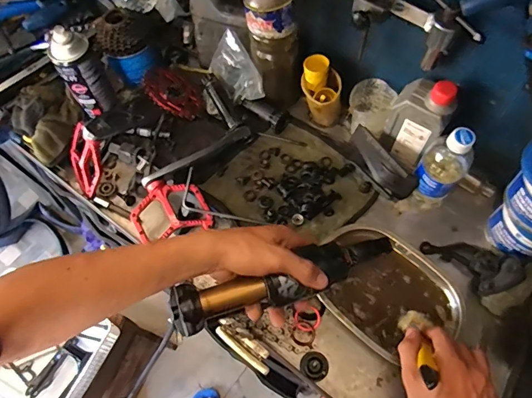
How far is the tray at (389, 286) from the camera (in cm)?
61.4
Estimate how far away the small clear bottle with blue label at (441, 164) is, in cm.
62.5
